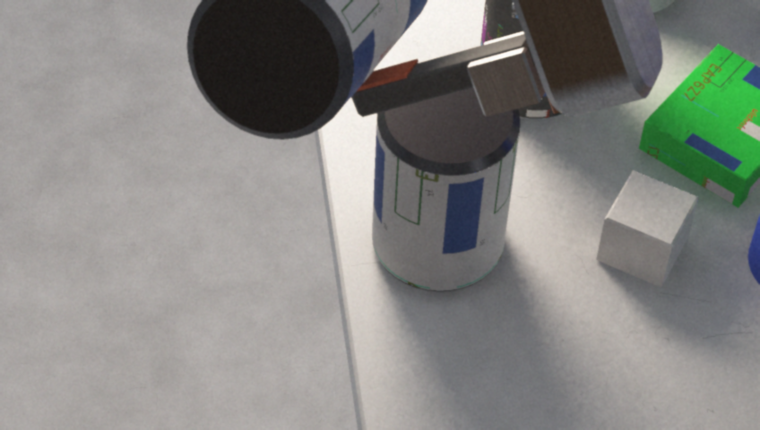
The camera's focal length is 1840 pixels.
1. From where the camera is, is the box seen at column 712, row 126 the more distant one compared to the spot at column 257, row 336? Yes or no?
no
2. Okay, the can seen at column 443, row 190 versus the spot at column 182, row 88: which one's closer to the camera?
can seen at column 443, row 190
3. Determine the additional camera distance of the spot at column 32, row 149 over the block seen at column 646, row 228. Give it in inches. A rough figure will do.
38
4. The block seen at column 646, row 228 to the spot at column 257, row 336, how far in inches? A rough figure will do.
34
5. Give the depth of the spot at column 694, row 179 relative to the camera. Give it in inches. A rough figure will do.
42
6. The spot at column 521, row 153 is how far from the camera in inches? A rough figure will do.
42
